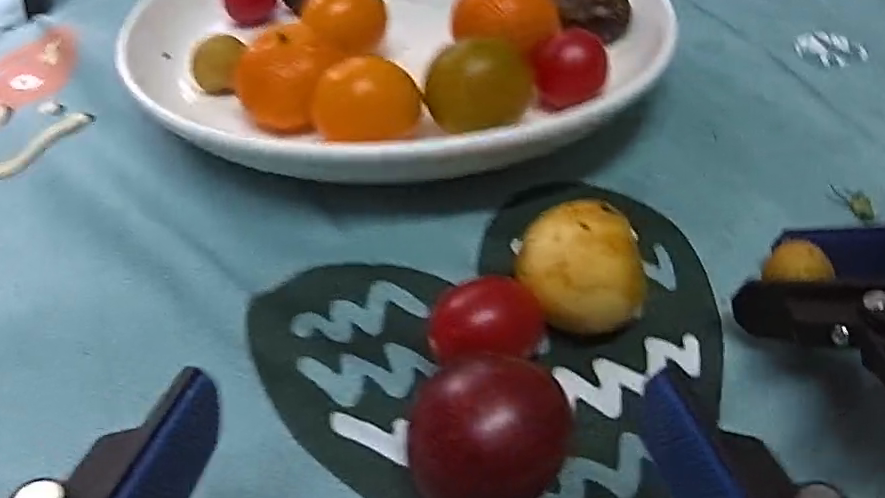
**Rotate this image 180 degrees: would the larger spotted yellow fruit at 581,265 then appear higher than the dark red fruit at 489,438?**
no

**Looking from the bottom of the picture upward, is the dark red fruit at 489,438 seen earlier than the larger spotted yellow fruit at 581,265?**
yes

